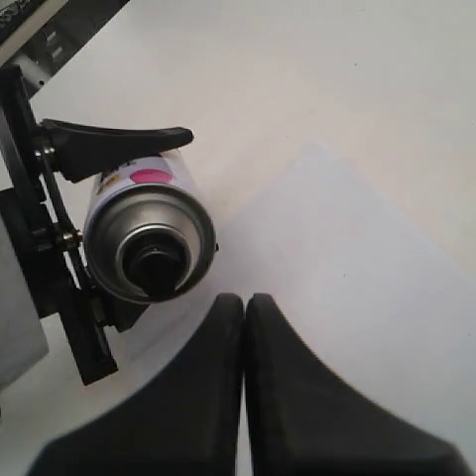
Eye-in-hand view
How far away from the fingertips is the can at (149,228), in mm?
It measures 117 mm.
